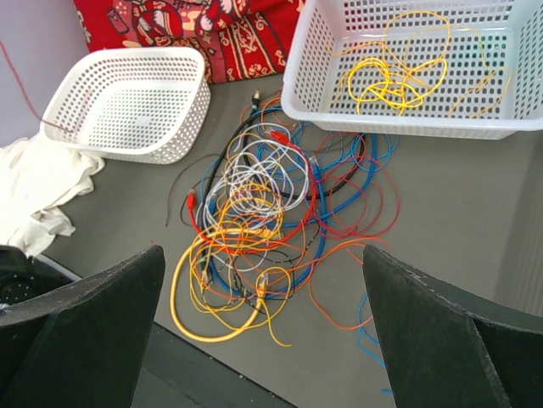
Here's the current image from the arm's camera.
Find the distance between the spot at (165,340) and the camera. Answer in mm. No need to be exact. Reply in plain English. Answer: The picture puts the spot at (165,340) at a depth of 511mm.
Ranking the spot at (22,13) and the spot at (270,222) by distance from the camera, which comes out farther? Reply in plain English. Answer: Given the spot at (22,13) and the spot at (270,222), the farther one from the lens is the spot at (22,13).
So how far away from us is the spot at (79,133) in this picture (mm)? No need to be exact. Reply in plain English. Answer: The depth of the spot at (79,133) is 750mm.
